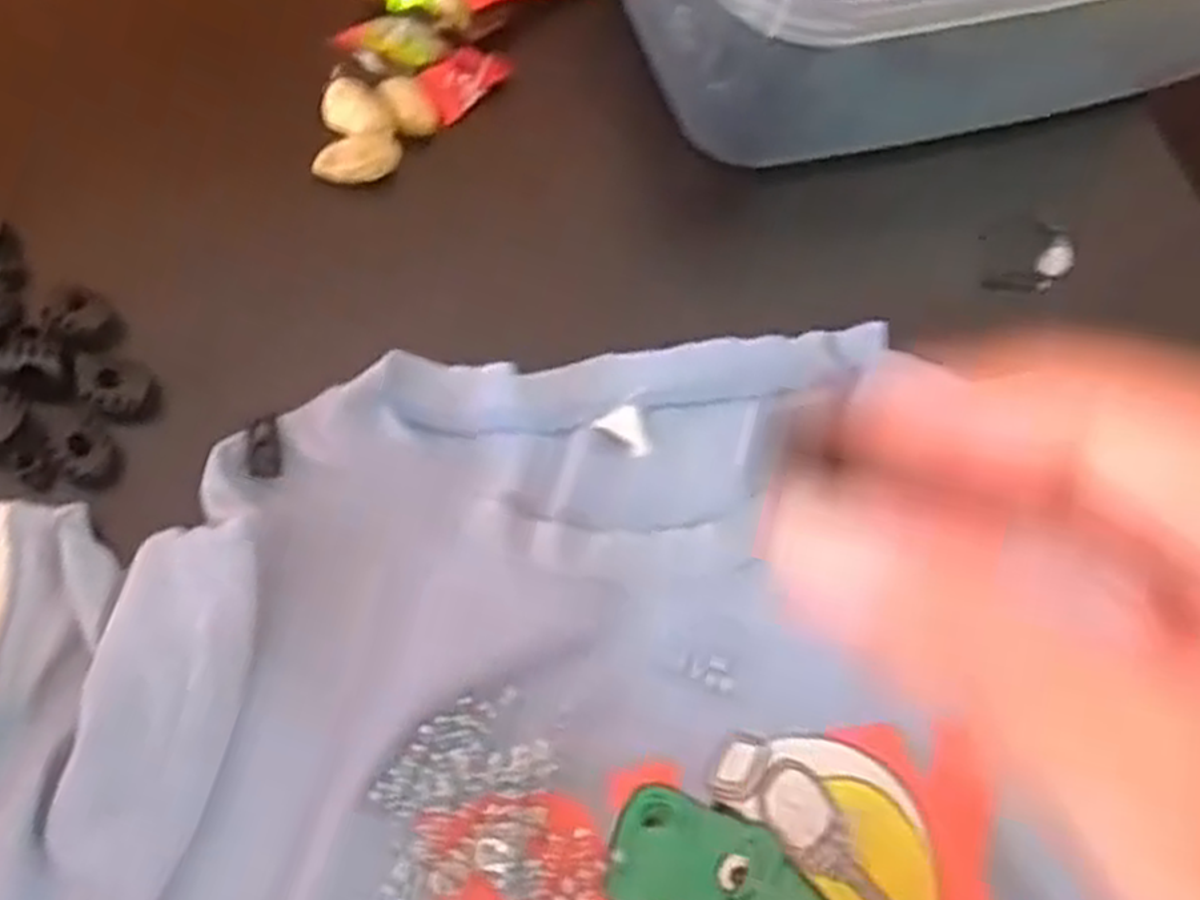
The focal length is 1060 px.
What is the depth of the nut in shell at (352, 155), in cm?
34.8
